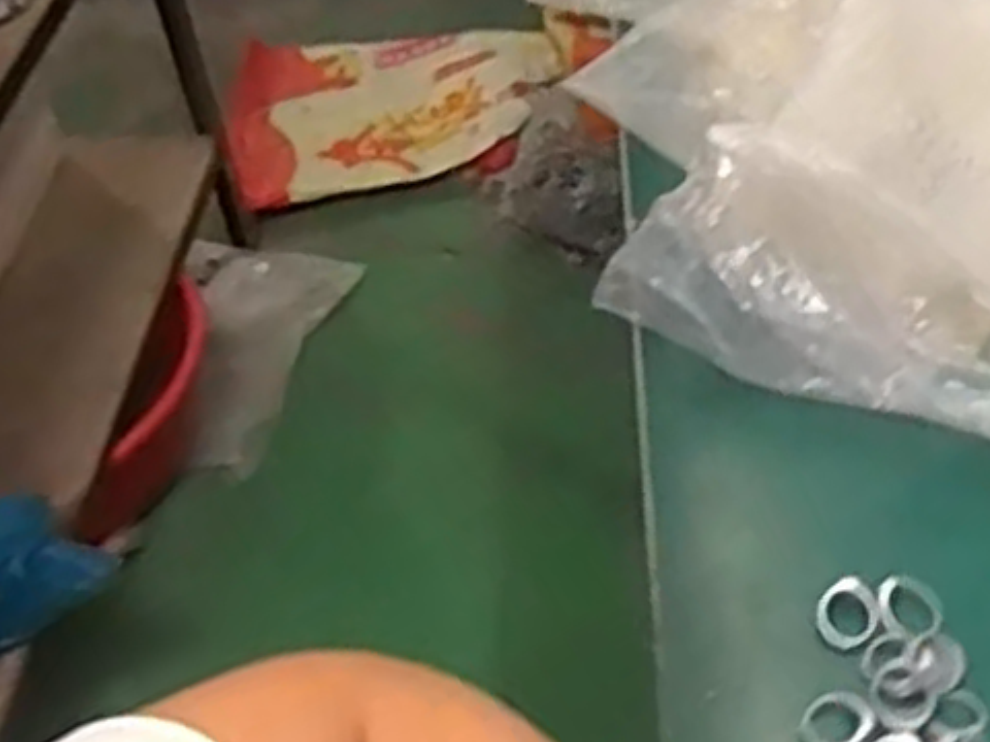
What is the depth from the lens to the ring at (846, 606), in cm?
56.5
